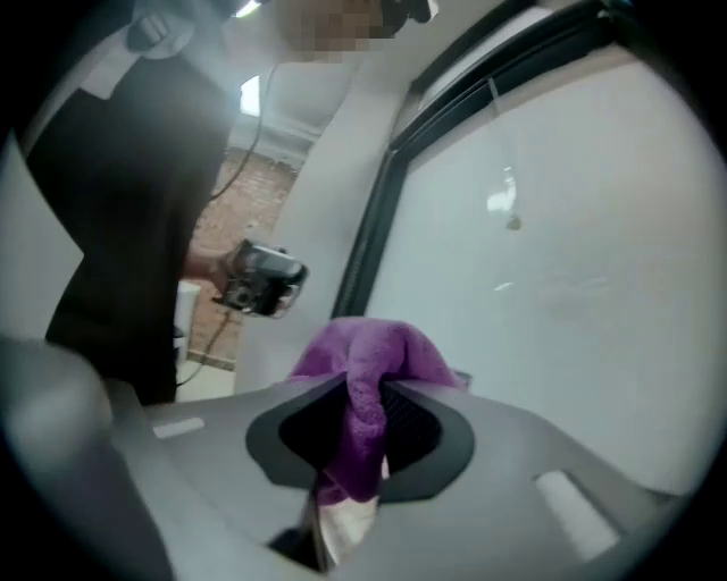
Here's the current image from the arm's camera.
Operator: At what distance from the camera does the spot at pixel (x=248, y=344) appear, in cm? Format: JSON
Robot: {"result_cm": 46.0}
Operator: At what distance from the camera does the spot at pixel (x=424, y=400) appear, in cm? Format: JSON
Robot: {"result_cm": 6.5}
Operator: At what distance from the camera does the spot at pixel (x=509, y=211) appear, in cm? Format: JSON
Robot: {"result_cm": 23.8}
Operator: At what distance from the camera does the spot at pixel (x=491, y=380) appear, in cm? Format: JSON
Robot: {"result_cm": 20.2}
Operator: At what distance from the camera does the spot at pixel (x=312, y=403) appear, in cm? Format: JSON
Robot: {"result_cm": 6.4}
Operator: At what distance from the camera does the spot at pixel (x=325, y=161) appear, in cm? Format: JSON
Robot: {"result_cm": 57.1}
